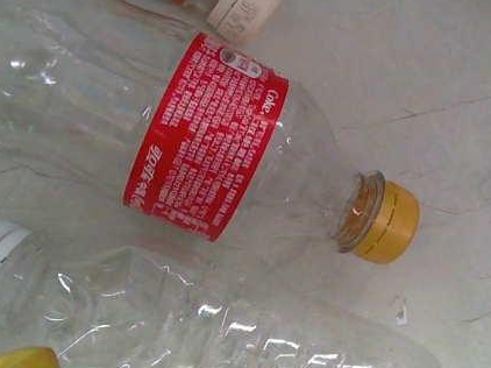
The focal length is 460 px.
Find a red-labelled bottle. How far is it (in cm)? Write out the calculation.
Pixel: (206, 141)
Edge pixels: (124, 202), (202, 34)
Apparent size = sqrt((202 - 124)**2 + (202 - 34)**2) = 185 px
Physical size ~ 5.5 cm
Depth = focal length * physical size / apparent size = 460 * 5.5 / 185 = 13.7 cm
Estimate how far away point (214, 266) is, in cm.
14.2
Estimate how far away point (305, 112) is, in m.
0.14
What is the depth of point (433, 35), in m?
0.22
